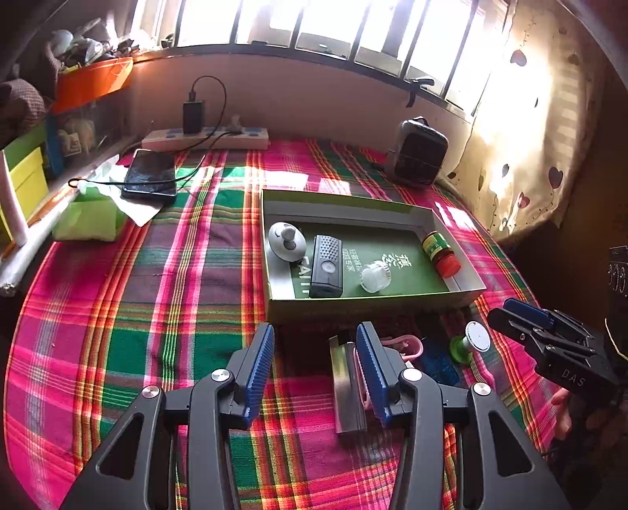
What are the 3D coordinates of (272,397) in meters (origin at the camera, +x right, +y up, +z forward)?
(-0.028, -0.090, 0.147)

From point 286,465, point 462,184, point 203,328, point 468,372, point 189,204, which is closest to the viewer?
point 286,465

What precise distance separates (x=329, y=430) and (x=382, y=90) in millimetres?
657

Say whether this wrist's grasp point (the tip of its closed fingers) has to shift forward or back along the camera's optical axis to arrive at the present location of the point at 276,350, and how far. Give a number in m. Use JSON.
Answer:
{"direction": "forward", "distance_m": 0.042}

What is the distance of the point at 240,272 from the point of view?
213 mm

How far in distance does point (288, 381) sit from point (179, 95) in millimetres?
609

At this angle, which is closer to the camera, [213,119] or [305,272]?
[305,272]

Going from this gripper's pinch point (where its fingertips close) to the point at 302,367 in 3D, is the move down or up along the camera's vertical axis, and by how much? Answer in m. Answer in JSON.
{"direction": "down", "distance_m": 0.040}

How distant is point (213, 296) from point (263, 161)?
0.928 feet

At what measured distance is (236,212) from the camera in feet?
0.888

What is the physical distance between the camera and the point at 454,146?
56.1 cm

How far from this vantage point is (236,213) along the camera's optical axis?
270mm

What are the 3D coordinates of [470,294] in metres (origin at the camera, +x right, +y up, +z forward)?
(0.172, -0.030, 0.224)

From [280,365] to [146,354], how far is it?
0.103 m

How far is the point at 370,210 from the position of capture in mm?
302

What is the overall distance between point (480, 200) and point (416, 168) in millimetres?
308

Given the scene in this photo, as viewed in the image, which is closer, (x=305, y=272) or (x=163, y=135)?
(x=305, y=272)

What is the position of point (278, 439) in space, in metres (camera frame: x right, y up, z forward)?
(-0.023, -0.112, 0.127)

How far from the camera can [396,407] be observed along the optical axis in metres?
0.066

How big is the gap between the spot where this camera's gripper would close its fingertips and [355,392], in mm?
58

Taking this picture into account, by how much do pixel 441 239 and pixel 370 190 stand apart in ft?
0.539

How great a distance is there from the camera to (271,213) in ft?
0.912

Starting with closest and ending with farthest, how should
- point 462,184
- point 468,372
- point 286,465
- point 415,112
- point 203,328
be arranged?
1. point 286,465
2. point 203,328
3. point 468,372
4. point 415,112
5. point 462,184

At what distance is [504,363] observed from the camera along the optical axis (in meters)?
0.201

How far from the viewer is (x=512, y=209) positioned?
503 millimetres

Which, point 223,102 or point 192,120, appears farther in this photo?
point 223,102

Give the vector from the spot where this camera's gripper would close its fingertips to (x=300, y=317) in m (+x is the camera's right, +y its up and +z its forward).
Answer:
(-0.009, -0.005, 0.052)
